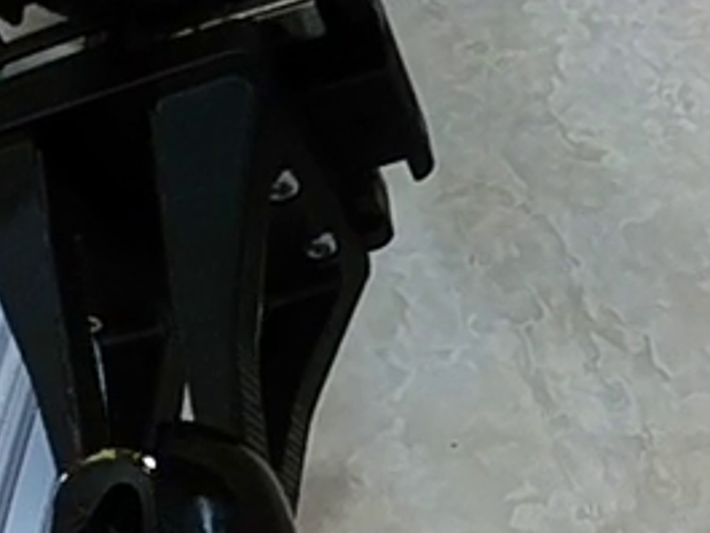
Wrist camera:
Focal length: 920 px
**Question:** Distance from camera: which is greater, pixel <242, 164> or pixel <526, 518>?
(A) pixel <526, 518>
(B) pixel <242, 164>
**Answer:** (A) pixel <526, 518>

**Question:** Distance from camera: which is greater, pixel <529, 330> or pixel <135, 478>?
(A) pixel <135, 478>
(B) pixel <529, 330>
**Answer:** (B) pixel <529, 330>

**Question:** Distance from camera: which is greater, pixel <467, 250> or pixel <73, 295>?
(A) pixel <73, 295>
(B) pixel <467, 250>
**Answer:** (B) pixel <467, 250>

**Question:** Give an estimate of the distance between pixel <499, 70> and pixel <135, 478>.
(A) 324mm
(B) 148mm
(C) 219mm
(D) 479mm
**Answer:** (D) 479mm

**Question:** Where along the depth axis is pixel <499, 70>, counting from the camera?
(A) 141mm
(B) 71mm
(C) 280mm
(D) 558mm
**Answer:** (D) 558mm

